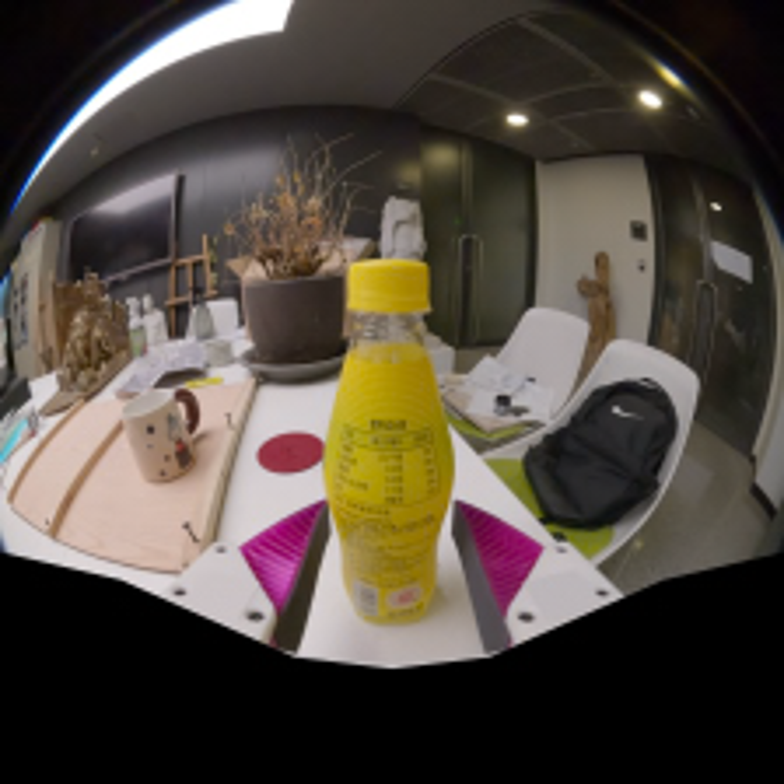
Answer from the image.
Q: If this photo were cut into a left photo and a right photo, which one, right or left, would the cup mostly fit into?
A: left
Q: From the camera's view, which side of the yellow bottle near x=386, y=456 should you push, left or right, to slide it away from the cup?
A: left
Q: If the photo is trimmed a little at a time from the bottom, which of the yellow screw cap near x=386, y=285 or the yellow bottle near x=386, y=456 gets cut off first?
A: the yellow bottle
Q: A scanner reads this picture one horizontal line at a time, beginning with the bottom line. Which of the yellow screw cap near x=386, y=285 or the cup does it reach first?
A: the cup
